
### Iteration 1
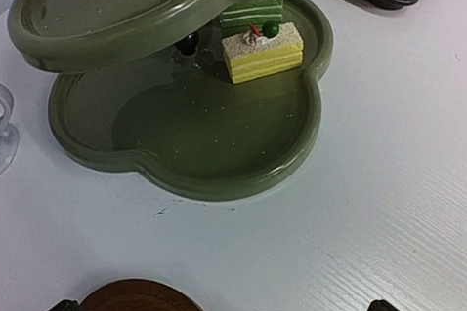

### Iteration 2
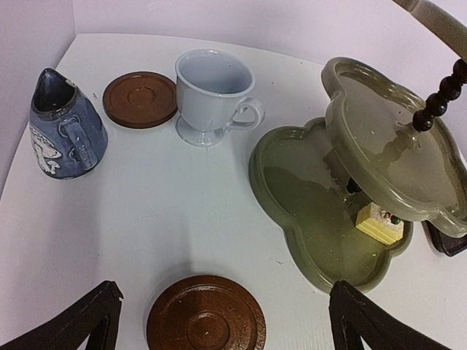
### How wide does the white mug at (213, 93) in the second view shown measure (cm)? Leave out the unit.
8.0

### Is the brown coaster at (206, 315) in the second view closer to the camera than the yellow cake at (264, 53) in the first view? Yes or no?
Yes.

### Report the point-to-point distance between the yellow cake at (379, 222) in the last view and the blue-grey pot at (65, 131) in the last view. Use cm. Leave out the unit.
36.9

